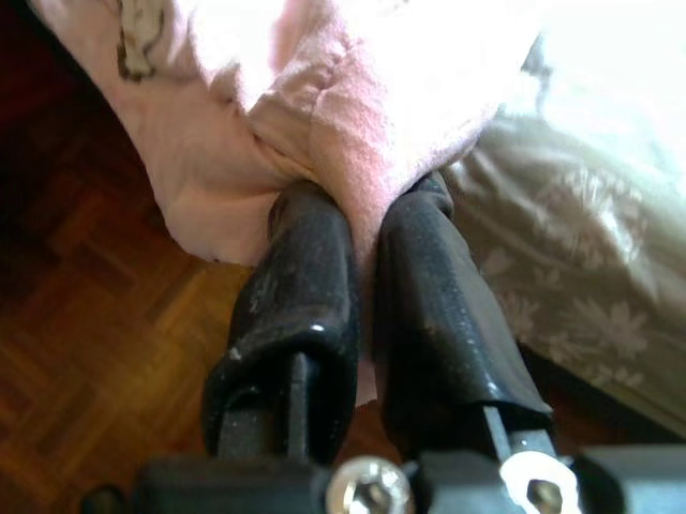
Seen from the camera, the surface at (x=521, y=220) lies at a depth of 36.9 cm.
Seen from the camera, the surface at (x=330, y=211) lies at a depth of 6.5 cm.
Seen from the camera, the surface at (x=281, y=454) lies at a depth of 6.2 cm.
Seen from the camera, the surface at (x=32, y=270) lies at a depth of 82.1 cm.
Seen from the camera, the surface at (x=497, y=253) lies at a depth of 41.6 cm.
